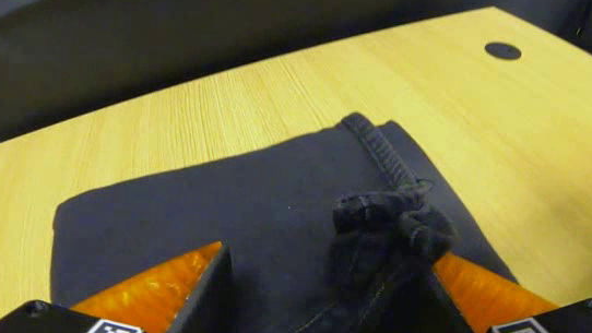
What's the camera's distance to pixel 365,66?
Pixel 365,66 sits 36.1 centimetres from the camera.

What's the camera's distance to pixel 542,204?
Pixel 542,204 sits 21.2 centimetres from the camera.

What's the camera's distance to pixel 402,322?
Pixel 402,322 sits 13.9 centimetres from the camera.

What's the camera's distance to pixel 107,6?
Pixel 107,6 sits 26.9 centimetres from the camera.

